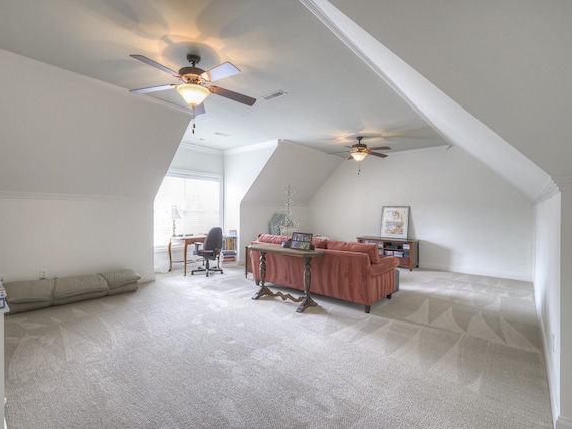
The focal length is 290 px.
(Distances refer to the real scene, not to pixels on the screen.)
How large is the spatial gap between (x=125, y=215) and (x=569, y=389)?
19.1ft

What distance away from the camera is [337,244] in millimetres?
4370

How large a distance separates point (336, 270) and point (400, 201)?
417 centimetres

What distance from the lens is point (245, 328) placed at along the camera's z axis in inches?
133

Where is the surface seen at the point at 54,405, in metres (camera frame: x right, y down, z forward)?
(-1.66, 1.37, 1.99)

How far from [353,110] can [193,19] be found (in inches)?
108

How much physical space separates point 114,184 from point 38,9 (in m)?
2.94

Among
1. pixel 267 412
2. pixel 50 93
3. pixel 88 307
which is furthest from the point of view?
pixel 88 307

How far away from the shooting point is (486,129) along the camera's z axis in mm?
2185

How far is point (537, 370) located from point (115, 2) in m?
4.67

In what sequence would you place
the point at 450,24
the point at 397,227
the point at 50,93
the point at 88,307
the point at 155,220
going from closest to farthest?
the point at 450,24 → the point at 50,93 → the point at 88,307 → the point at 155,220 → the point at 397,227

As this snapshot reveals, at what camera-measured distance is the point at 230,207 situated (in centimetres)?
754

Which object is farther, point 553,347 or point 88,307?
point 88,307

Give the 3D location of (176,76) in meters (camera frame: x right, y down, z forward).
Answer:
(-1.05, -1.32, 2.70)

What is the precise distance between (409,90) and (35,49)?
3.83 m

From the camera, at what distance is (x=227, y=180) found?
7.57 meters

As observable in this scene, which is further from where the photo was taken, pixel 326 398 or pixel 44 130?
pixel 44 130

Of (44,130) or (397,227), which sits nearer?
(44,130)

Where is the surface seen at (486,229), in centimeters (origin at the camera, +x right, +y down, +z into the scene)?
(435, 33, 638)

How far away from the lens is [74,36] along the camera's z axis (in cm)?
255

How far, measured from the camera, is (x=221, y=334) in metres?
3.19

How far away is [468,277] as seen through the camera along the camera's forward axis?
617 cm

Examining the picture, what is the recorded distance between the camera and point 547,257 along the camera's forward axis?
2975 millimetres
